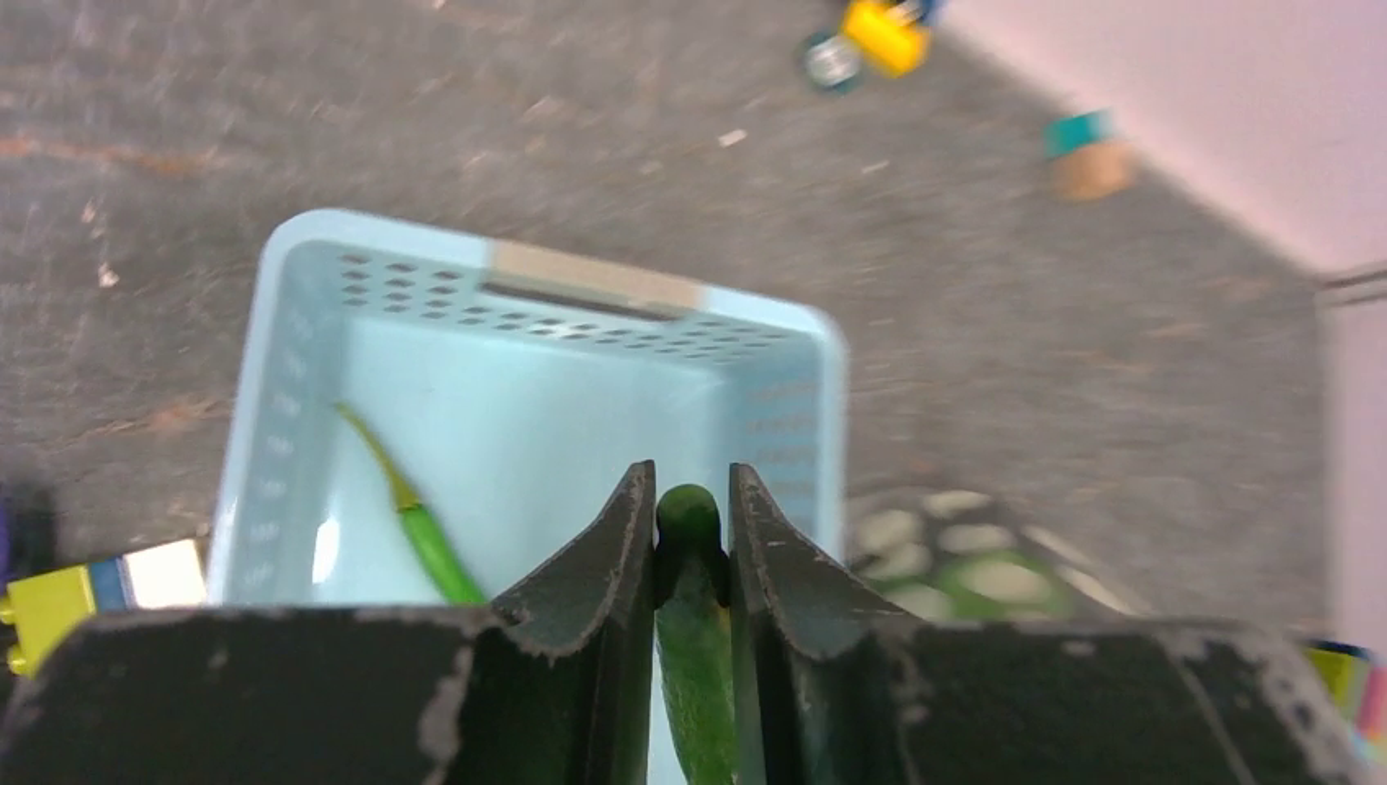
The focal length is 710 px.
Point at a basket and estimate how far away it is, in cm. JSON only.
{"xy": [517, 355], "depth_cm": 32.2}
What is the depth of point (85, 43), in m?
0.268
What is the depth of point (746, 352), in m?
0.324
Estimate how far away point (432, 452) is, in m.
0.301
